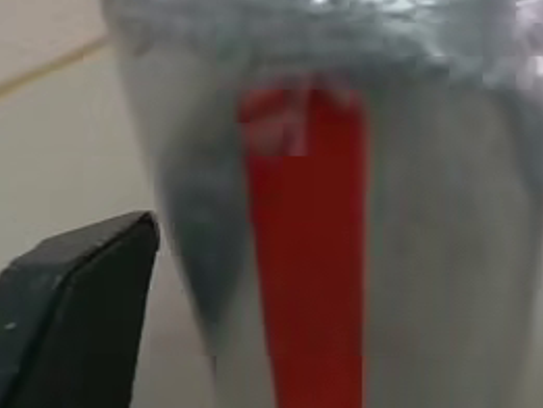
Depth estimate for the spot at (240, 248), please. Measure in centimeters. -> approximately 7.3cm
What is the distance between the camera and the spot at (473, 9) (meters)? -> approximately 0.060m
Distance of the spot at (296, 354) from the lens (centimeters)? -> approximately 8.5cm
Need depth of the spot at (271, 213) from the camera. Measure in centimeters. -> approximately 6.4cm
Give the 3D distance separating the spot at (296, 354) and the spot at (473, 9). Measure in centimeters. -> approximately 4.1cm
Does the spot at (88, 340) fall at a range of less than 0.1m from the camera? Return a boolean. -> true
